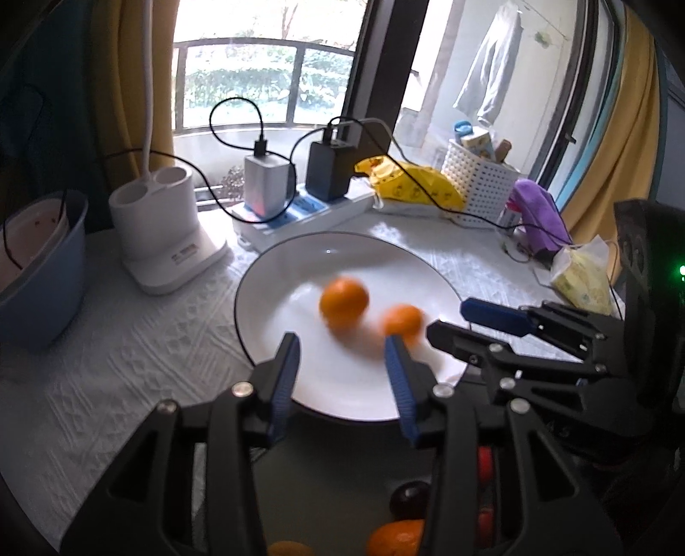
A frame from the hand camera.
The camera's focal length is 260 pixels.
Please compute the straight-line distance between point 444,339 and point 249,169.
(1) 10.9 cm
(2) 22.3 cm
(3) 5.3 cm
(2)
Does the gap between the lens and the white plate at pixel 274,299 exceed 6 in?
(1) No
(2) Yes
(2)
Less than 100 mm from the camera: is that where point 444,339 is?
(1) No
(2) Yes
(1)
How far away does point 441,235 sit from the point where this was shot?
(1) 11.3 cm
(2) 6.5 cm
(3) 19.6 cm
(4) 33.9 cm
(4)
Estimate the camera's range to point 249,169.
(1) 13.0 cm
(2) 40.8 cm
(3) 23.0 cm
(3)
